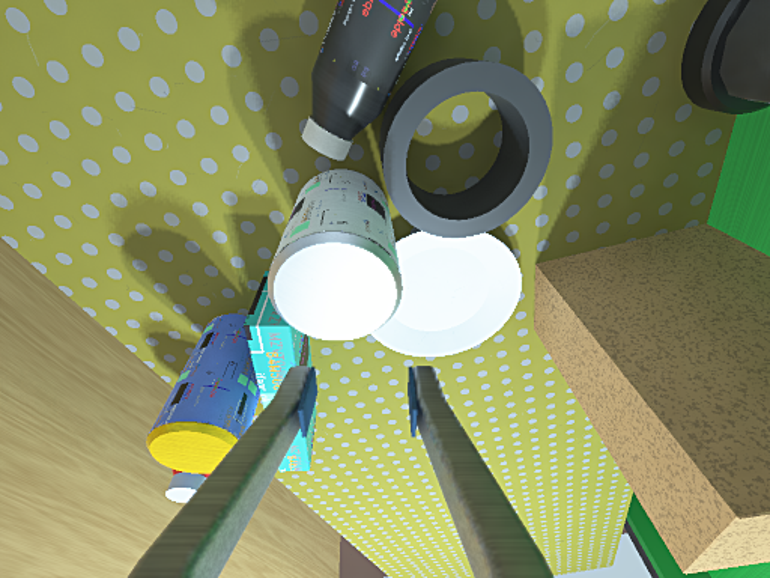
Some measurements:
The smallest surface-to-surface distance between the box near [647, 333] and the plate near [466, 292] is 1.9 cm.
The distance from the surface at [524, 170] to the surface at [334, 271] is 13.7 cm.
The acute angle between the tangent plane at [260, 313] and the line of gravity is 0 deg.
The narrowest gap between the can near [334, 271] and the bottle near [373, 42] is 1.2 cm.
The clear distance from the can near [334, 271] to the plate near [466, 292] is 0.4 cm.
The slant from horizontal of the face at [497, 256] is 26 deg.
